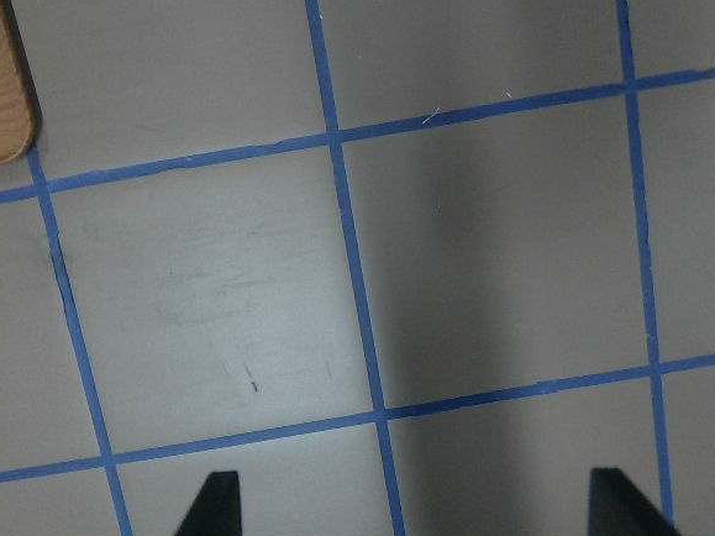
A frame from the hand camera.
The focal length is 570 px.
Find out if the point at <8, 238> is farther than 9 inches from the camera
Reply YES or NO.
YES.
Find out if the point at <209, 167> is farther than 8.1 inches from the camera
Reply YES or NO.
YES.
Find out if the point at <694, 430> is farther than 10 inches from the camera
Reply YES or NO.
YES.
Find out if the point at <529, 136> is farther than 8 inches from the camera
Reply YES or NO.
YES.
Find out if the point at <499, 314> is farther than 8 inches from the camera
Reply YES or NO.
YES.
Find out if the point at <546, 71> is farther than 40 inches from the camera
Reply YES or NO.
NO.
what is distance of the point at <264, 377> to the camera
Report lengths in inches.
About 19.2 inches.
